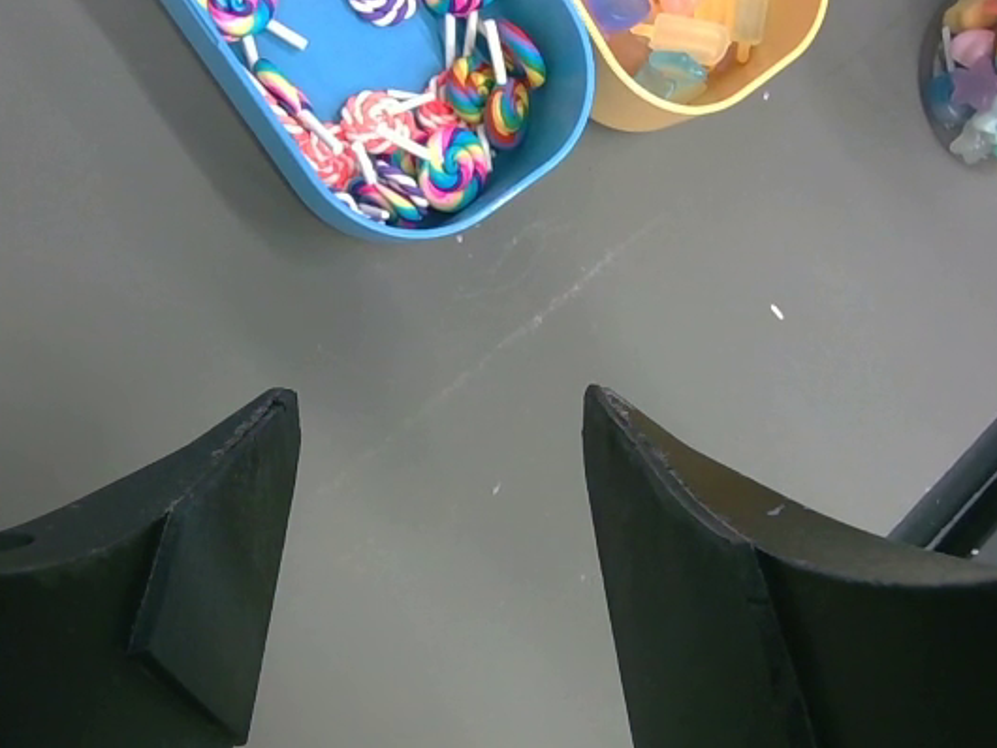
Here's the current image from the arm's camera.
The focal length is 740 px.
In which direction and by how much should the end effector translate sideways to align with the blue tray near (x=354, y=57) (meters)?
0.029 left
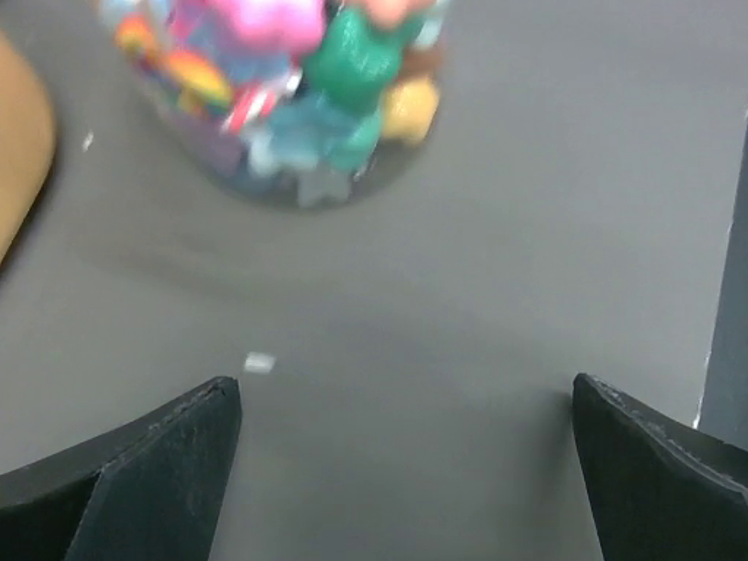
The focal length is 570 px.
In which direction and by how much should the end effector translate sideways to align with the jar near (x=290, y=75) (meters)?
0.026 left
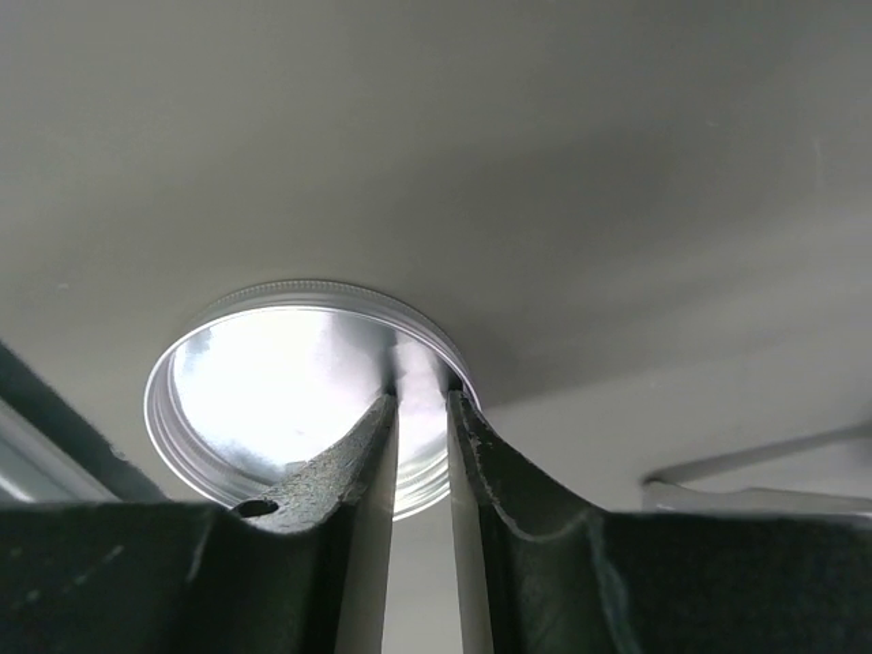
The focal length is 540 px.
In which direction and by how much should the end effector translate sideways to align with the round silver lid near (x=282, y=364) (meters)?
0.036 left
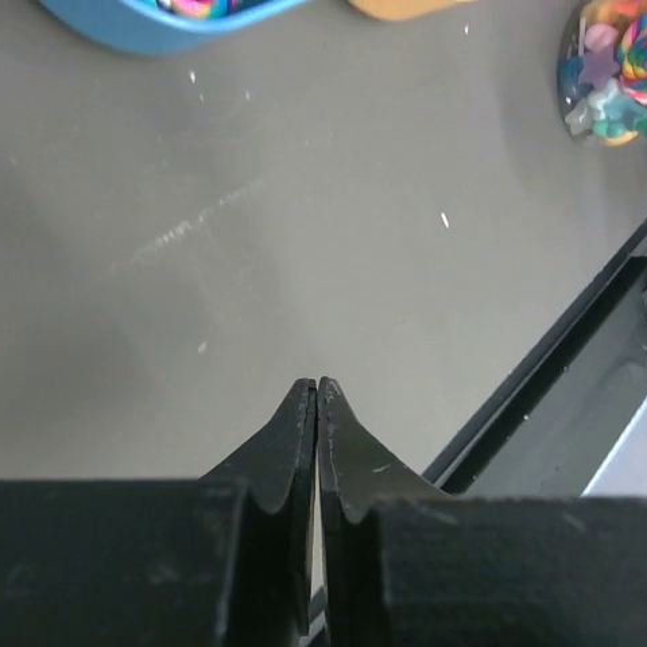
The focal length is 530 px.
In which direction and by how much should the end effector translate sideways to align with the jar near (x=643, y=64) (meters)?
0.169 right
